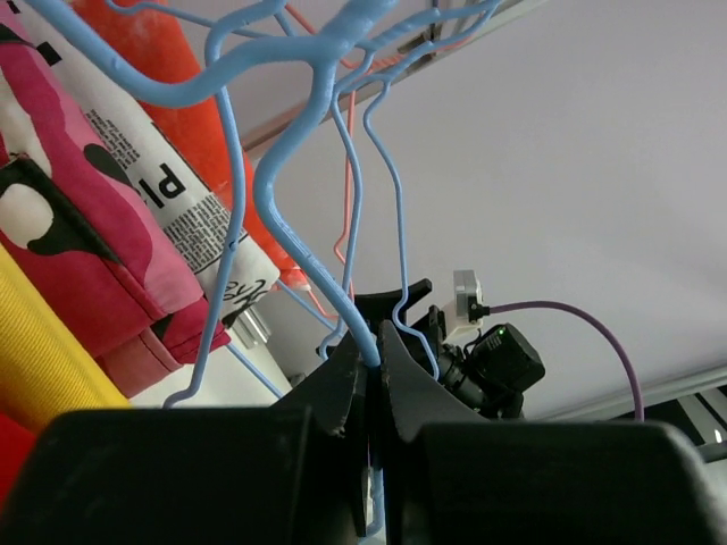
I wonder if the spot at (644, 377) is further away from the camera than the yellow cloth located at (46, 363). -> Yes
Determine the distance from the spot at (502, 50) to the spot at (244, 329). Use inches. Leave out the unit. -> 23.9
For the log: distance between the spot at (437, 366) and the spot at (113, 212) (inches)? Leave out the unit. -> 13.3
